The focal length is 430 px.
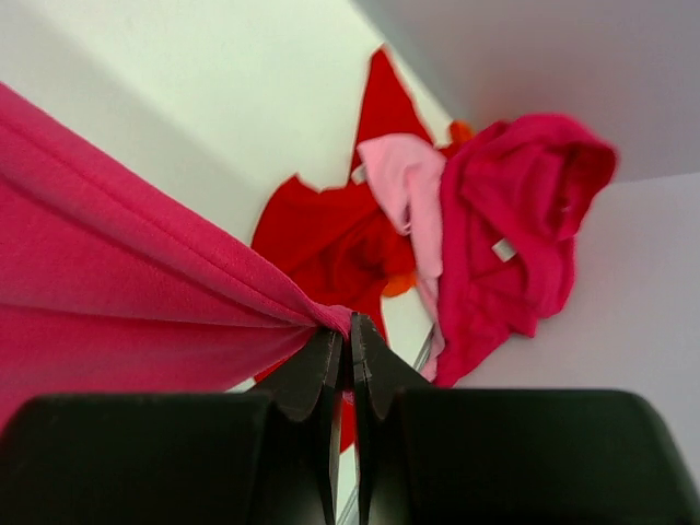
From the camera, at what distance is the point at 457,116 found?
0.61 meters

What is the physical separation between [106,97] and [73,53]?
0.04 m

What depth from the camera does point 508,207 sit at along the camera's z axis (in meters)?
0.50

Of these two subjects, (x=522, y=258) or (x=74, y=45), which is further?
(x=522, y=258)

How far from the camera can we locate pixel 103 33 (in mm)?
372

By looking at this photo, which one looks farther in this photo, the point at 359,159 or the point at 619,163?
the point at 619,163

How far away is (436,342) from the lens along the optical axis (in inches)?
23.16

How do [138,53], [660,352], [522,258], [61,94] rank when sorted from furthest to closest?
[522,258], [660,352], [138,53], [61,94]

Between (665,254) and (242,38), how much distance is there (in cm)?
52.4

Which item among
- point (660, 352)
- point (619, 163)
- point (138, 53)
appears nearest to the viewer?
point (138, 53)

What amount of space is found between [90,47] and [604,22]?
0.48 m

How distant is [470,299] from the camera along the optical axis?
1.837 ft

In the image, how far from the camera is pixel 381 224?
46.5 cm

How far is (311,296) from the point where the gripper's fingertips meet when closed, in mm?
318

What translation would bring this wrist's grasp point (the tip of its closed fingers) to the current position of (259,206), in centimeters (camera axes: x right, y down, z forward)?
(-9.0, -7.8, 30.2)

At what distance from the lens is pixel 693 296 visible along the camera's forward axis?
1.446 feet

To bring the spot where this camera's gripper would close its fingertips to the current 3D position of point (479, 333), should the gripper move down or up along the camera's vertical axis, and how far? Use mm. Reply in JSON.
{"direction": "down", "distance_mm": 74}

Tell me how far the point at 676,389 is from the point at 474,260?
0.790 ft

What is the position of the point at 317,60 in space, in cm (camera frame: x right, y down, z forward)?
(-3.2, -22.8, 48.8)

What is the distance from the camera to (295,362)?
0.10 meters

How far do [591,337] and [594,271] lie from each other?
93 mm

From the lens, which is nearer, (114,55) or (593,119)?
(114,55)

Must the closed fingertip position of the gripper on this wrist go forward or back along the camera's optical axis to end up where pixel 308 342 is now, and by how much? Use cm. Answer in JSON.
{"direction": "back", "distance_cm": 3.9}

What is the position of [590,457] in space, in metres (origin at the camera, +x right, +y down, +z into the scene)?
(0.017, 0.014, 0.030)

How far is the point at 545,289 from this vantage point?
504 millimetres

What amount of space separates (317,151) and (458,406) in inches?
18.77

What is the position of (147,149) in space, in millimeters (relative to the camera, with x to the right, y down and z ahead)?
(-182, -102, 392)
